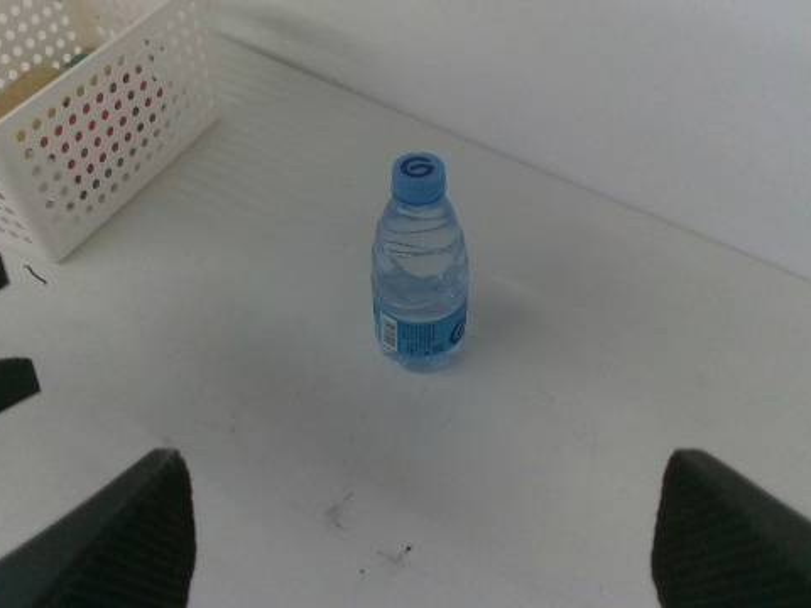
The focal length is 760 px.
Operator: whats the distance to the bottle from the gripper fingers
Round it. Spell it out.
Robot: thirty-five centimetres
